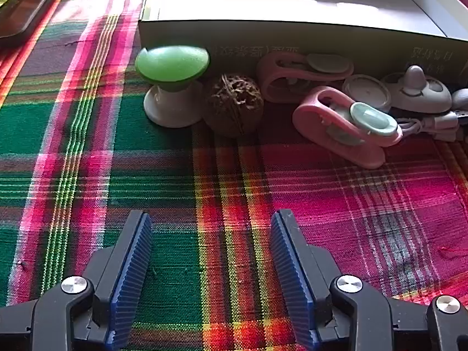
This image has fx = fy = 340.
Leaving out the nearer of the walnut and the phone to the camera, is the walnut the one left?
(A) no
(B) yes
(A) no
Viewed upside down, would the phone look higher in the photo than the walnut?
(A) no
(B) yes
(A) no
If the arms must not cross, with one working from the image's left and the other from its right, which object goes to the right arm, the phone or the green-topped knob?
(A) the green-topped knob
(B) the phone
(A) the green-topped knob
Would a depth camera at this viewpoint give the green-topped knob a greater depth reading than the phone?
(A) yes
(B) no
(B) no
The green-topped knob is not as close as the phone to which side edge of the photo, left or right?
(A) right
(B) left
(B) left
